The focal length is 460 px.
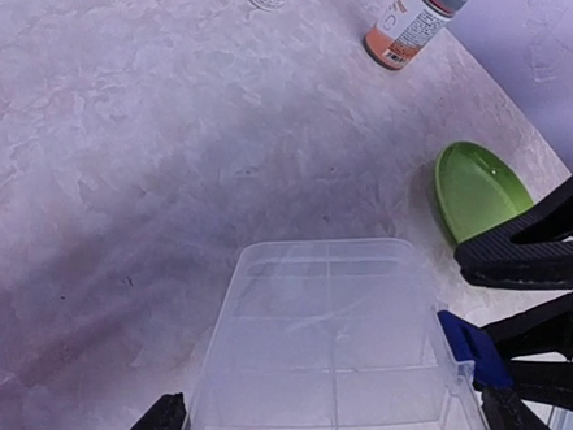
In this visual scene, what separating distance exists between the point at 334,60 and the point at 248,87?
0.365 feet

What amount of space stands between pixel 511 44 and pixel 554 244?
62.3cm

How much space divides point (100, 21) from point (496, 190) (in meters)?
0.39

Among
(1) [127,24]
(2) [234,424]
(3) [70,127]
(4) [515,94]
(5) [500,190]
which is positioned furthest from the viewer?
(4) [515,94]

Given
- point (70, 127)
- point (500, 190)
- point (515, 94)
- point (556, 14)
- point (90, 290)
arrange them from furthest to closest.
1. point (515, 94)
2. point (556, 14)
3. point (500, 190)
4. point (70, 127)
5. point (90, 290)

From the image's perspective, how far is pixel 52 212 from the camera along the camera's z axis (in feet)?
0.74

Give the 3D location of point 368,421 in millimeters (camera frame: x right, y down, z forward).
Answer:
(17, 46, 94)

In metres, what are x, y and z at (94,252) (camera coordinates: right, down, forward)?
(-0.101, 0.020, 0.227)

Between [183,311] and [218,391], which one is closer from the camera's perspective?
[218,391]

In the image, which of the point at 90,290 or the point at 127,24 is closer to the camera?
the point at 90,290

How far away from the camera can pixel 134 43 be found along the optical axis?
30.3 cm

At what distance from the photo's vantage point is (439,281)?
334mm

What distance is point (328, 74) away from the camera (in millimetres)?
390

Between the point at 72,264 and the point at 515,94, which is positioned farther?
the point at 515,94

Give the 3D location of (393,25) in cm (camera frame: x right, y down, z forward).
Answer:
(10.1, -18.2, 40.7)

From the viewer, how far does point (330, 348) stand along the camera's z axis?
0.399 ft

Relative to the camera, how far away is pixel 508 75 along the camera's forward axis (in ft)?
2.06

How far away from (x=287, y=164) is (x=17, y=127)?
18.0cm

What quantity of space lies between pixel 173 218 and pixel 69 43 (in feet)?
0.48

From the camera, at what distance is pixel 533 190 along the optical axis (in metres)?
0.48

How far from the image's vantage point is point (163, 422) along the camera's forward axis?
8.4 centimetres

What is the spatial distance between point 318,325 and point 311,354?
14 mm

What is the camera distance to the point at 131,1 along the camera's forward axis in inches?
12.64
